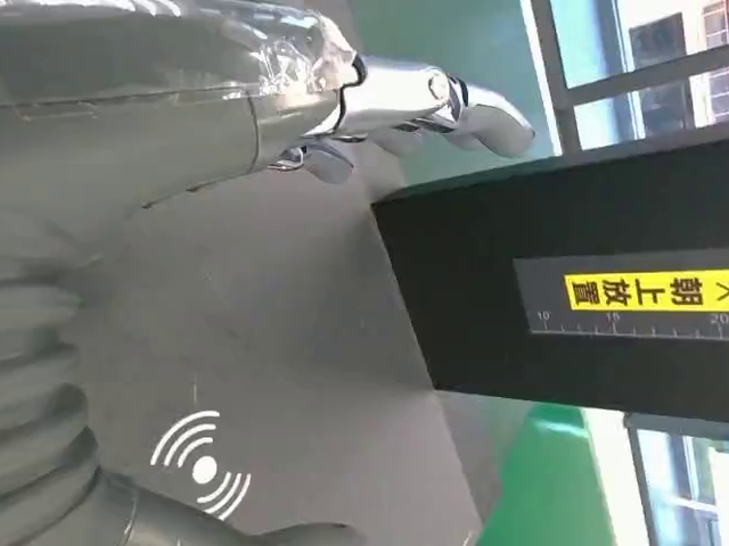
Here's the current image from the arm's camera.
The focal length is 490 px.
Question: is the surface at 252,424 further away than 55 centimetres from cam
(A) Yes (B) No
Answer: B

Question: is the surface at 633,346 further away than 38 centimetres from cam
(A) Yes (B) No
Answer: B

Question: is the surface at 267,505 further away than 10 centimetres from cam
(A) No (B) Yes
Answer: B

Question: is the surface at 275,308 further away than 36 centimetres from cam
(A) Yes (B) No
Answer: B

